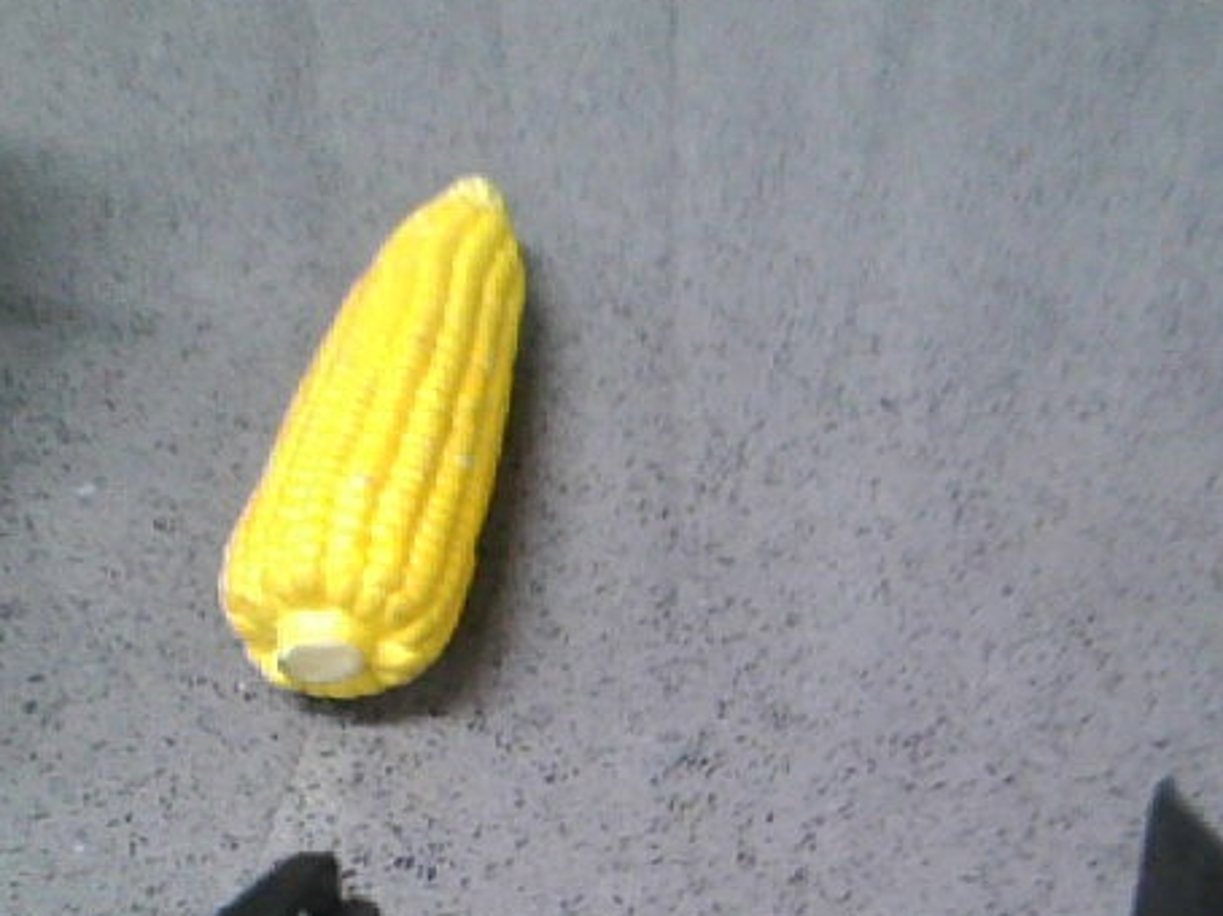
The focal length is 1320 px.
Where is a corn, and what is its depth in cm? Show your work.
Position in the image: (348, 553)
Edge pixels: (298, 394), (492, 482)
Span in pixels = sqrt((492 - 298)^2 + (482 - 394)^2) = 213 px
Physical span: about 4.7 cm
Distance from the camera = focal length * physical span / span in pixels = 1320 * 4.7 / 213 = 29.1 cm
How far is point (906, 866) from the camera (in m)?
0.27
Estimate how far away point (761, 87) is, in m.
0.50
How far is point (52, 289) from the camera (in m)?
0.39
